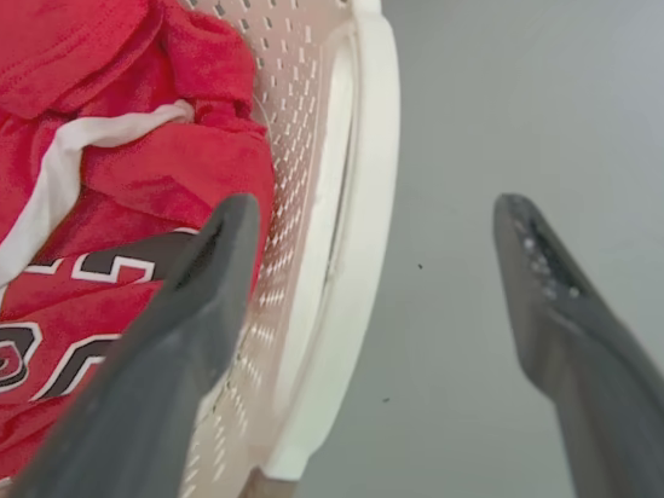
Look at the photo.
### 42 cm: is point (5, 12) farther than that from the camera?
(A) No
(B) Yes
A

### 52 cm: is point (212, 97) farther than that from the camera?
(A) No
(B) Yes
A

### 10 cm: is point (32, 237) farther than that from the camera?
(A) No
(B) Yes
B

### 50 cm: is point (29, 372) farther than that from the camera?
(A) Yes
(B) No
B

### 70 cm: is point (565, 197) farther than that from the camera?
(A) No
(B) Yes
A

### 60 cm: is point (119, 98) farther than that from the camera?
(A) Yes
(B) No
B

